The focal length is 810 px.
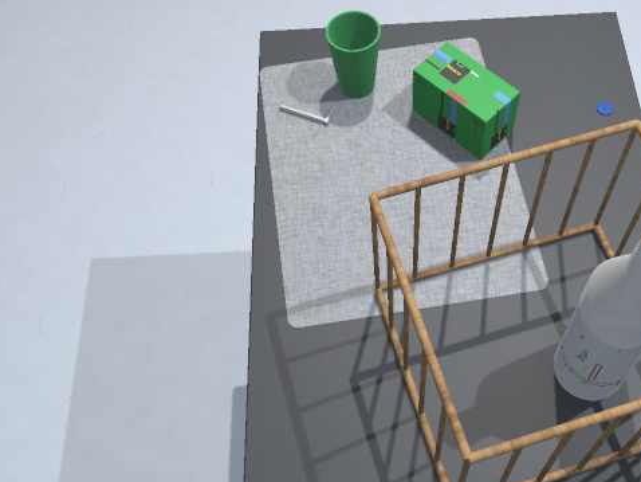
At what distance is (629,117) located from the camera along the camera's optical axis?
3.373 ft

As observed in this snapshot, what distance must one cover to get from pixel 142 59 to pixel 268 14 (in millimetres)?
383

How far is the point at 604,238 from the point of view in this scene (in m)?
0.936

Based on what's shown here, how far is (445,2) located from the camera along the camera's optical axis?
7.642ft

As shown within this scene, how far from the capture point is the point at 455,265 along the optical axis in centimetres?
93.6

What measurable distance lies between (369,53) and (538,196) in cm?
29.3

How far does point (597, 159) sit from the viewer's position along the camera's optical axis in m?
1.002

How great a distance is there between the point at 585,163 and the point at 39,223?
1.595 meters

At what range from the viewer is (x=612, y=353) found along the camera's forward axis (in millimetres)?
739

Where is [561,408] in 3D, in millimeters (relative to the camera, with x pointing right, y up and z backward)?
(256, -179, -855)

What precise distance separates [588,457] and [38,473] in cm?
134.5

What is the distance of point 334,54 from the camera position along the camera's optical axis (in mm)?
1008

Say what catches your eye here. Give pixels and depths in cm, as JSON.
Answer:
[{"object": "box", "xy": [464, 100], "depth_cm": 96.4}, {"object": "cup", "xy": [354, 62], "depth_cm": 100.5}, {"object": "bottle", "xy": [620, 313], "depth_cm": 68.7}]

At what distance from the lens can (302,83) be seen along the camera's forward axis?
1099 mm

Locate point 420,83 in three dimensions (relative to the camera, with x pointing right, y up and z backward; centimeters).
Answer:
(12.4, 19.5, -100.2)
